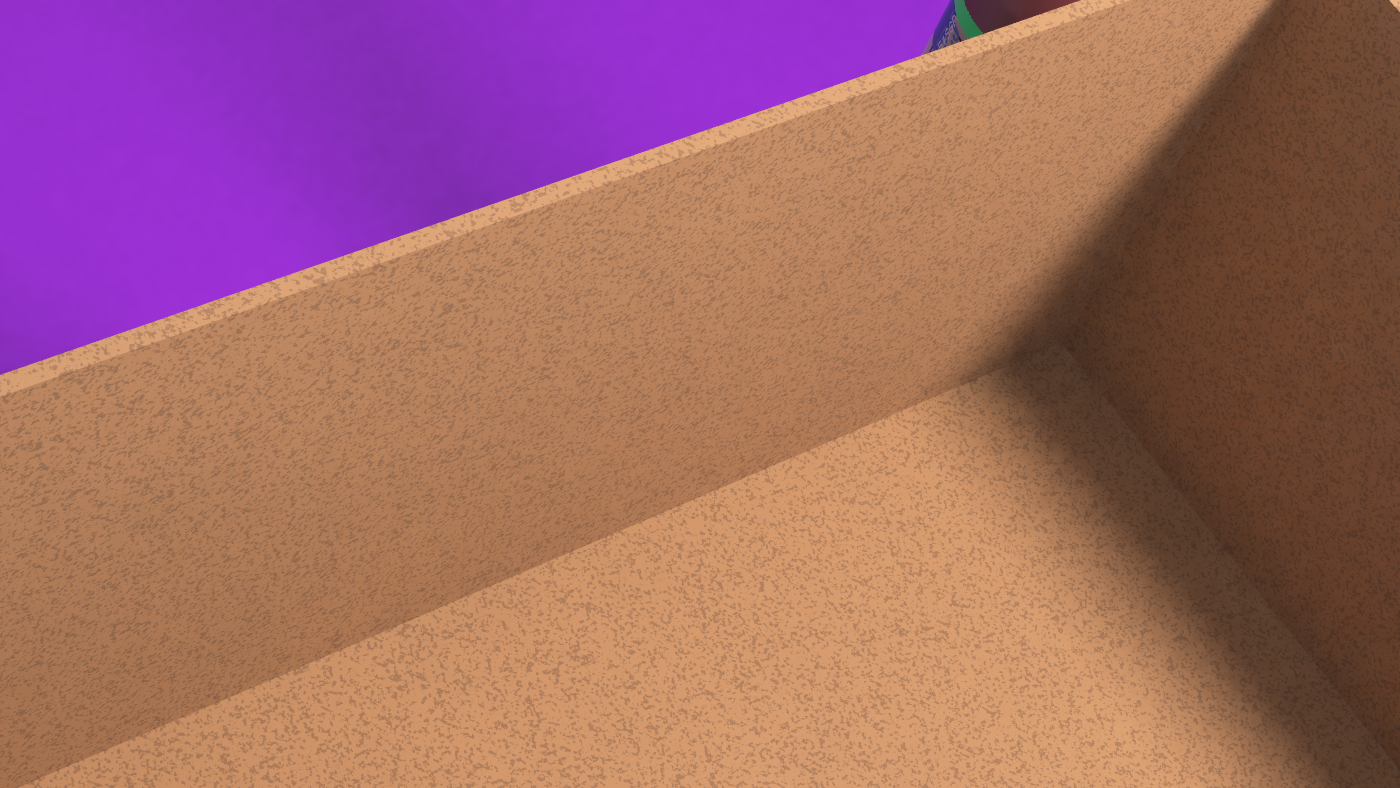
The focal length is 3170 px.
depth of the spot at pixel (x=1304, y=287)
Measure in millimetres. Format: JSON
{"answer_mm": 1040}
Give the depth of the spot at pixel (x=1221, y=318) relative to the camera. Measure in millimetres. Format: JSON
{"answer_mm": 1076}
does the spot at pixel (x=871, y=530) exceed 730 mm in distance from the camera
Format: JSON
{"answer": true}
